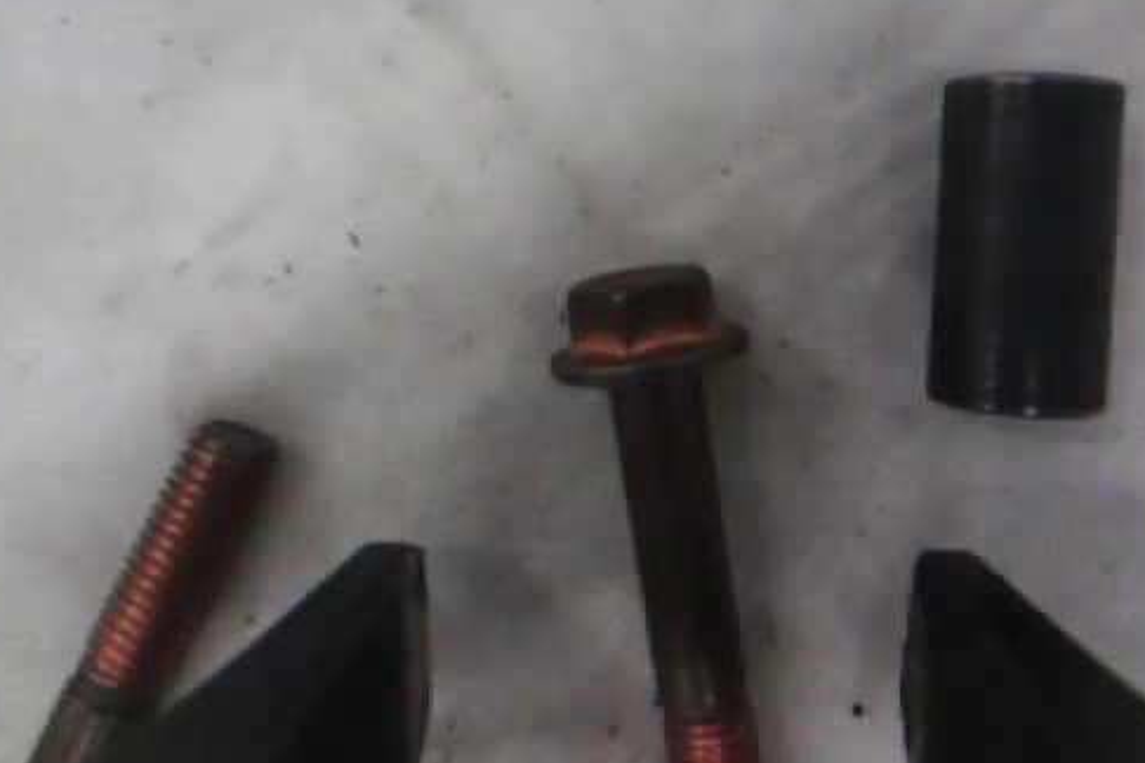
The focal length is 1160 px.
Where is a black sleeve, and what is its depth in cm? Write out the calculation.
Position in the image: (1023, 243)
Opposite edges: (1014, 415), (1035, 74)
Span in pixels = sqrt((1035 - 1014)^2 + (415 - 74)^2) = 342 px
True span ≈ 3.4 cm
Distance = focal length * true span / span in pixels = 1160 * 3.4 / 342 = 11.5 cm
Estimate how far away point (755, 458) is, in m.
0.129
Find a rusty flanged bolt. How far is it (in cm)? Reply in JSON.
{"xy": [674, 538], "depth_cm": 11.9}
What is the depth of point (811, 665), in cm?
13.0
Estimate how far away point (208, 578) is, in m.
0.121
